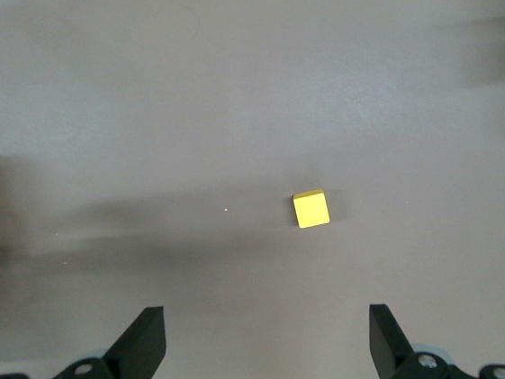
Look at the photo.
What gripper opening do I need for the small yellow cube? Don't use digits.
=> Two inches.
